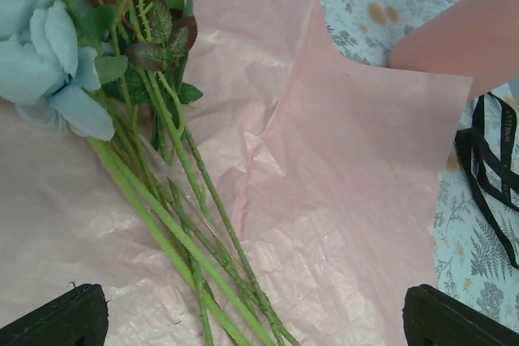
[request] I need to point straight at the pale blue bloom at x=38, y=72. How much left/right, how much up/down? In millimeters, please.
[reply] 112 mm left, 52 mm up
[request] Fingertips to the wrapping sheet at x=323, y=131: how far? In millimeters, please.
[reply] 298 mm
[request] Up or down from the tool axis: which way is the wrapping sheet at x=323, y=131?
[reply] down
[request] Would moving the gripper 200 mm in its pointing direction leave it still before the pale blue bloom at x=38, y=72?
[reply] no
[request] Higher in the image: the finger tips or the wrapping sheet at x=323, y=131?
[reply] the wrapping sheet at x=323, y=131
